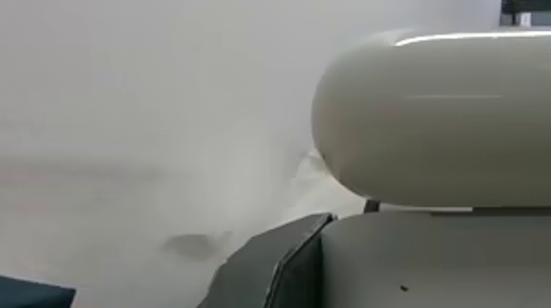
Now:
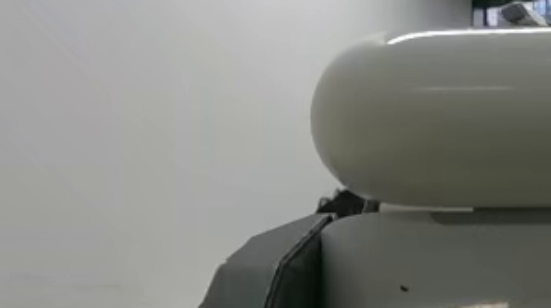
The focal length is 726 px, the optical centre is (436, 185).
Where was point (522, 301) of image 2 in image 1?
moved
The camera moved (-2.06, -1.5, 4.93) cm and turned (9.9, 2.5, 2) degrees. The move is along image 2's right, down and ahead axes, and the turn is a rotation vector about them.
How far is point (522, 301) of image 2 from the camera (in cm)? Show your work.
Match in image 1: it moved, so can't triangulate
Estimated depth ≈ 8.6 cm
